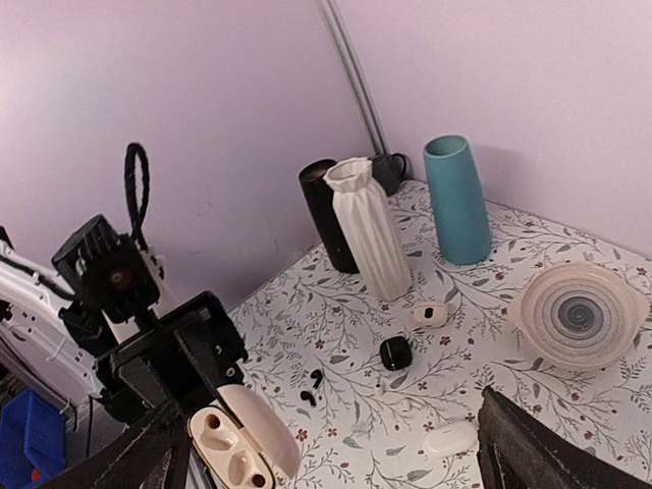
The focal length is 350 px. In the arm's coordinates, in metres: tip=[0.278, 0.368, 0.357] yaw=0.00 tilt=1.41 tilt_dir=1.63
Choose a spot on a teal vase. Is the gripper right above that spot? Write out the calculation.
Teal vase: at (453, 180)
Spot straight below the gripper: below the picture
Gap right in the picture ≈ 0.136 m
Gap up in the picture ≈ 0.395 m
Picture right, in the arm's axes = (cos(yaw), sin(yaw)) = (cos(0.00), sin(0.00)) = (1.000, 0.000)
Picture up, in the arm's axes = (-sin(yaw), cos(yaw)) = (0.000, 1.000)
Move = gap right · picture right + gap up · picture up = 0.136 · (1.000, 0.000) + 0.395 · (0.000, 1.000) = (0.136, 0.395) m
Goal = tip + move = (0.278, 0.368) + (0.136, 0.395) = (0.414, 0.763) m
Distance to move = √(0.136² + 0.395²) = 0.418 m
Lined up (within 0.02 m)? 0.418 ≥ 0.02, so no
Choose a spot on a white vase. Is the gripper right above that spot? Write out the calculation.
White vase: at (361, 208)
Spot straight below the gripper: below the picture
Gap right in the picture ≈ -0.005 m
Gap up in the picture ≈ 0.370 m
Picture right, in the arm's axes = (cos(yaw), sin(yaw)) = (cos(0.00), sin(0.00)) = (1.000, 0.000)
Picture up, in the arm's axes = (-sin(yaw), cos(yaw)) = (0.000, 1.000)
Move = gap right · picture right + gap up · picture up = -0.005 · (1.000, 0.000) + 0.370 · (0.000, 1.000) = (-0.005, 0.370) m
Goal = tip + move = (0.278, 0.368) + (-0.005, 0.370) = (0.273, 0.738) m
Distance to move = √((-0.005)² + 0.370²) = 0.370 m
Lined up (within 0.02 m)? 0.370 ≥ 0.02, so no
